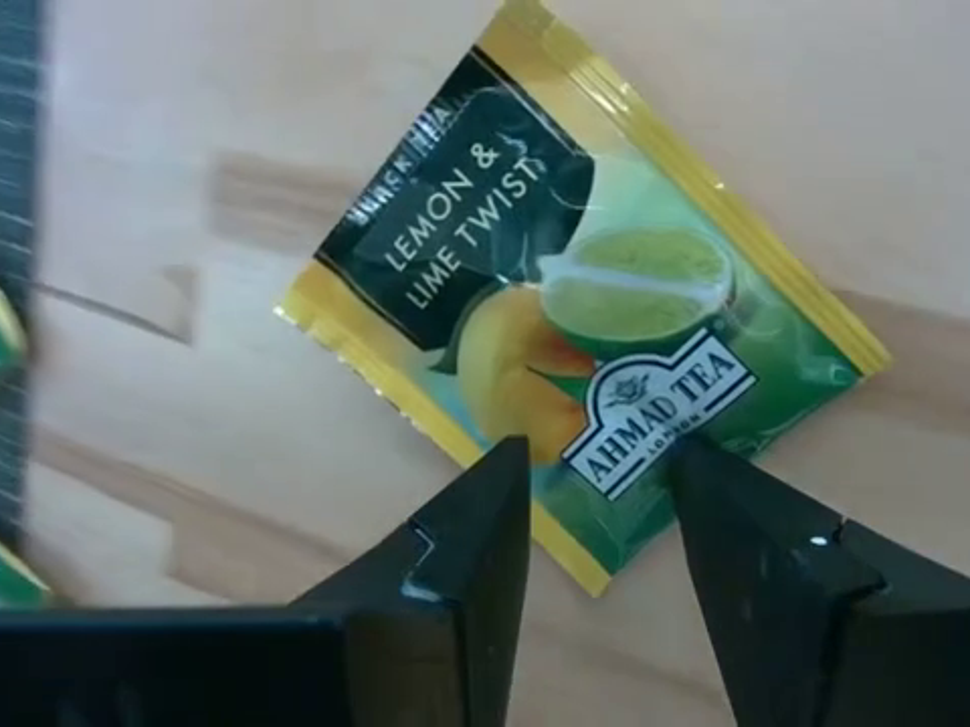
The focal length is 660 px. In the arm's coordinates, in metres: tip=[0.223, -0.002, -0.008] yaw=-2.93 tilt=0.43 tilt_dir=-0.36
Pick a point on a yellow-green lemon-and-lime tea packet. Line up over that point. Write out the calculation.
Yellow-green lemon-and-lime tea packet: pixel (578, 344)
Where the gripper would land: (618, 476)
Gap right in the image ≈ -0.005 m
Gap up in the image ≈ 0.023 m
Image right, in the arm's axes = (cos(yaw), sin(yaw)) = (cos(-2.93), sin(-2.93)) = (-0.978, -0.210)
Image up, in the arm's axes = (-sin(yaw), cos(yaw)) = (0.210, -0.978)
Move = gap right × image right + gap up × image up = -0.005 × (-0.978, -0.210) + 0.023 × (0.210, -0.978) = (0.010, -0.021) m
Target = tip + move = (0.223, -0.002) + (0.010, -0.021) = (0.233, -0.023) m
Distance to move = √(0.010² + (-0.021)²) = 0.023 m
Lined up already (within 0.02 m)? 0.023 ≥ 0.02, so no
